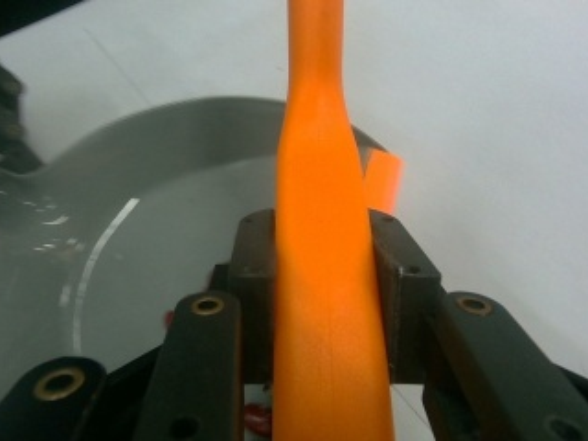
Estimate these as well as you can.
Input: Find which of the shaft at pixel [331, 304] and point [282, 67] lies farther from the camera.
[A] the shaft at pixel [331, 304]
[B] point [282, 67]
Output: B
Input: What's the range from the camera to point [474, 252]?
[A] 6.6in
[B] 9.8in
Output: A
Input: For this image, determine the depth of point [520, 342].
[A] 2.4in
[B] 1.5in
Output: A
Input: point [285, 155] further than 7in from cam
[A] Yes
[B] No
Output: B
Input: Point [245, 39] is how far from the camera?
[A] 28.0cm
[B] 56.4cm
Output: A
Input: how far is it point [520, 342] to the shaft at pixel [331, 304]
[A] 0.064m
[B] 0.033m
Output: B
